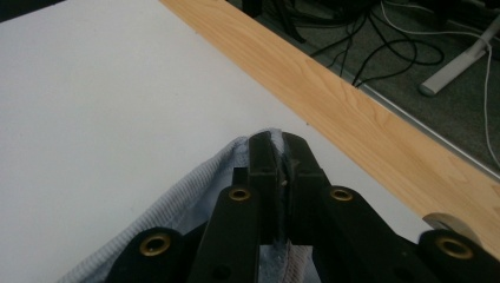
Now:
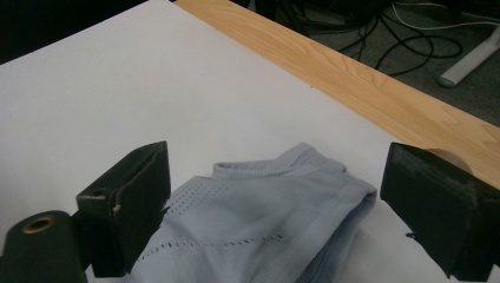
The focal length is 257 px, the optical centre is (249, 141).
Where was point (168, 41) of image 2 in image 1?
[136, 42]
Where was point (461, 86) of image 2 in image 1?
[440, 96]
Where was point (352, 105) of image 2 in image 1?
[351, 147]
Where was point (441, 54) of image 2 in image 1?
[424, 61]
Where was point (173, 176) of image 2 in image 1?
hidden
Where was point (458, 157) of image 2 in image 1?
[467, 227]
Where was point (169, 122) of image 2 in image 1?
[131, 158]
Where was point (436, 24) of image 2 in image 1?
[422, 28]
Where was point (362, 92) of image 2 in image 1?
[363, 131]
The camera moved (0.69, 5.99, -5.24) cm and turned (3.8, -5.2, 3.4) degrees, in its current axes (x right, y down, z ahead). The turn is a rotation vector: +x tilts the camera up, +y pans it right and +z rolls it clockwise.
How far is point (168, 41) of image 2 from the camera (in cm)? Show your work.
Same point in image 1: (136, 42)
Lens distortion: small
With the camera's turn undone = (136, 42) rotated by (-3.8, 5.2, -3.4) degrees = (160, 70)
Parallax in y = 70 - 41 = 29 px
Pixels from centre = 70 - 141 = -71 px
Depth = (focal length * move down - pixels from centre * move ahead) / parallax = (257 * 5.99 - (-71) * (-5.24)) / 29 = (1539.43 - 372.04) / 29 = 1167.39 / 29 = 40.3 cm
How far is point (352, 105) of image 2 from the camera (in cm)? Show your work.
Same point in image 1: (351, 147)
Lens distortion: small
With the camera's turn undone = (351, 147) rotated by (-3.8, 5.2, -3.4) degrees = (380, 158)
Parallax in y = 158 - 105 = 53 px
Pixels from centre = 158 - 141 = 17 px
Depth = (focal length * move down - pixels from centre * move ahead) / parallax = (257 * 5.99 - 17 * (-5.24)) / 53 = (1539.43 - (-89.08)) / 53 = 1628.51 / 53 = 30.7 cm
